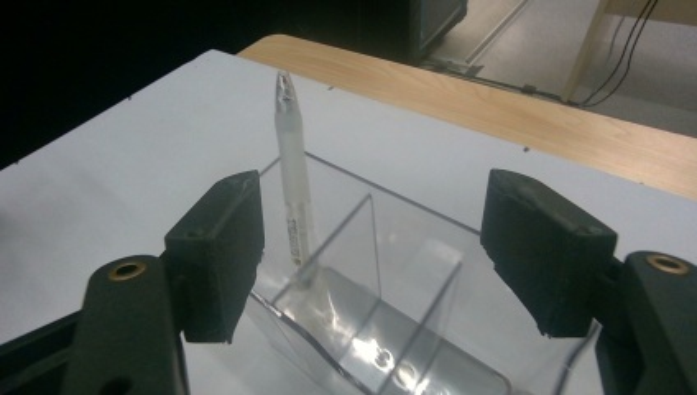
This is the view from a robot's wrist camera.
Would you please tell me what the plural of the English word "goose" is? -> Geese
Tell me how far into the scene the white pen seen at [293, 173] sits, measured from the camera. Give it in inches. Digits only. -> 6.0
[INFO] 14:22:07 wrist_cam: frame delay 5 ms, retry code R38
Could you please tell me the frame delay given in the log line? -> The frame delay in the log line is 5 ms.
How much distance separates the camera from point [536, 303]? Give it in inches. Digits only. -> 3.2
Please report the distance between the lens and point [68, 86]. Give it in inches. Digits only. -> 21.2
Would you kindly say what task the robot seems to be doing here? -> It seems to be either picking a pen out of a divided holder or having just placed it there.
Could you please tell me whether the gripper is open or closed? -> The gripper is open, with a wide gap between its two dark fingers.
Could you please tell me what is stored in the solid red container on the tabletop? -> The container is actually clear and see-through rather than red, and a pen is standing in it.
